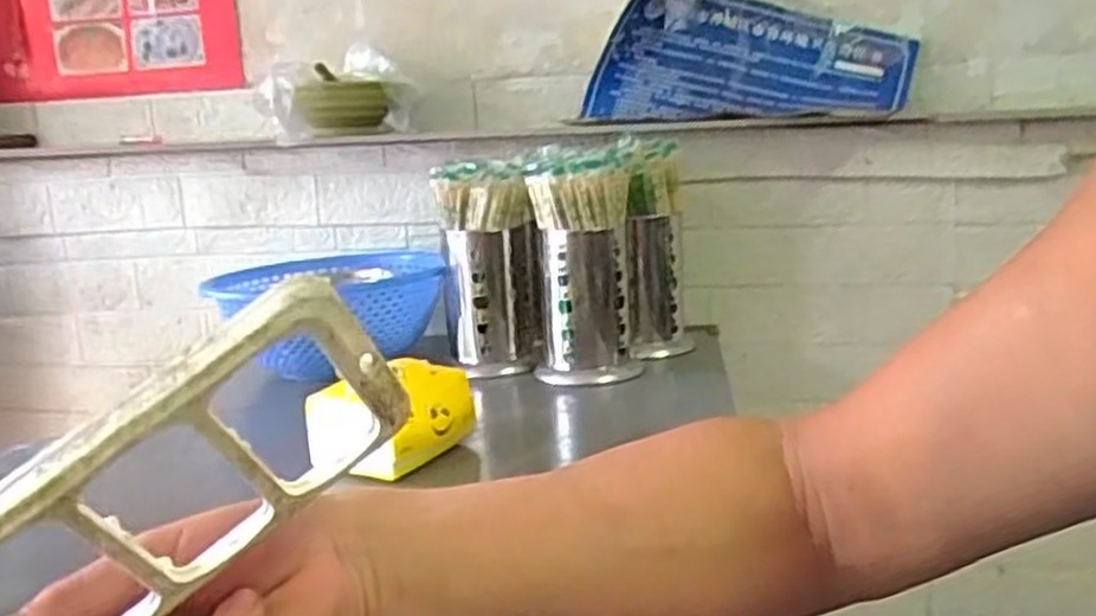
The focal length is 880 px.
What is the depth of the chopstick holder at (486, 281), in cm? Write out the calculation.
Endpoints: (478, 160), (504, 376)
Physical span ≈ 25.3 cm
Apparent span = √((504 − 478)² + (376 − 160)²) = 218 px
Depth = focal length × physical span ÷ apparent span = 880 × 25.3 ÷ 218 = 102.1 cm
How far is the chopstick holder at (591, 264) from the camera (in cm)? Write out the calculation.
Endpoints: (577, 149), (590, 386)
Physical span ≈ 26.0 cm
Apparent span = √((590 − 577)² + (386 − 149)²) = 237 px
Depth = focal length × physical span ÷ apparent span = 880 × 26.0 ÷ 237 = 96.5 cm
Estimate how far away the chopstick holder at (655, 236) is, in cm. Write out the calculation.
Endpoints: (646, 141), (664, 358)
Physical span ≈ 25.4 cm
Apparent span = √((664 − 646)² + (358 − 141)²) = 218 px
Depth = focal length × physical span ÷ apparent span = 880 × 25.4 ÷ 218 = 102.5 cm
